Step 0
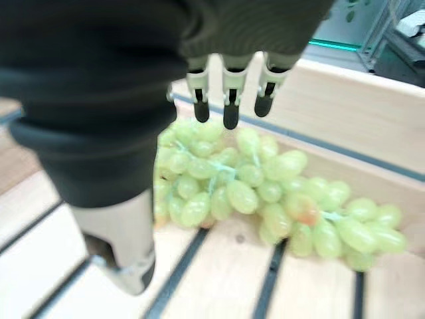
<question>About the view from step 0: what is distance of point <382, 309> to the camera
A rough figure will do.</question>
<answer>Approximately 18 centimetres.</answer>
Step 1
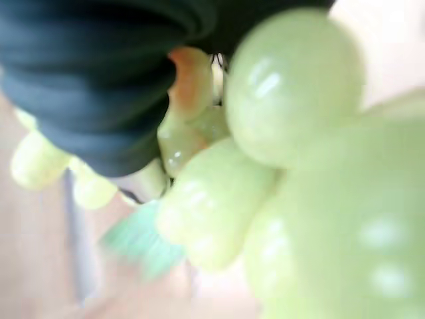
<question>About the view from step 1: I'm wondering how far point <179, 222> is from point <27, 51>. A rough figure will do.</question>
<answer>Approximately 6 centimetres.</answer>
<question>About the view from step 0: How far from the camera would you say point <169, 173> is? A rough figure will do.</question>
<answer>Approximately 22 centimetres.</answer>
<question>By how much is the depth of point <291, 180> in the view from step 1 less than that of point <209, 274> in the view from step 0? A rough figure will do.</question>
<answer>14 centimetres.</answer>
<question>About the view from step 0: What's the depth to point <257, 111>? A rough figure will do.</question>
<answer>Approximately 16 centimetres.</answer>
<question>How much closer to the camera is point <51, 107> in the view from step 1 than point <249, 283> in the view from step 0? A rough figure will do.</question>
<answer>14 centimetres.</answer>
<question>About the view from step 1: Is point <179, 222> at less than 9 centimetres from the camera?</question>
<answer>Yes.</answer>
